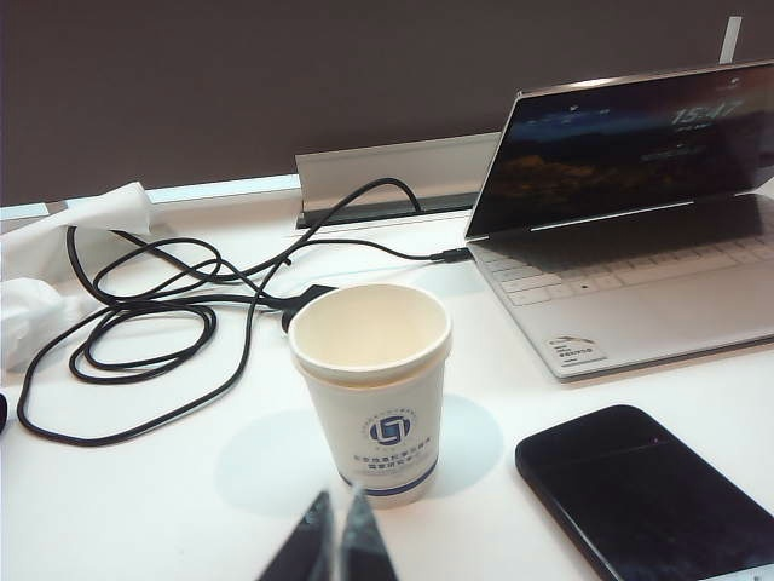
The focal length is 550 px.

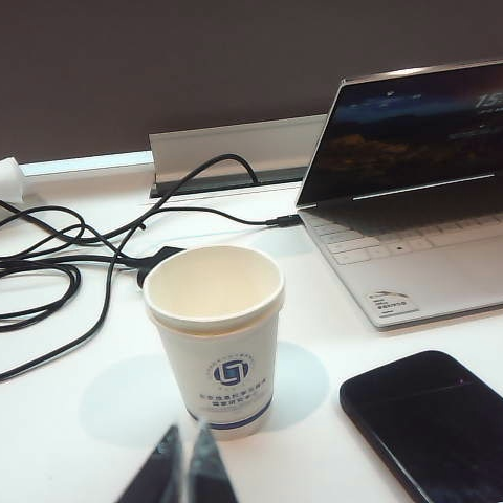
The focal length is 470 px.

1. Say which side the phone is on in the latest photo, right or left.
right
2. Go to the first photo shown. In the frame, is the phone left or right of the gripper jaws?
right
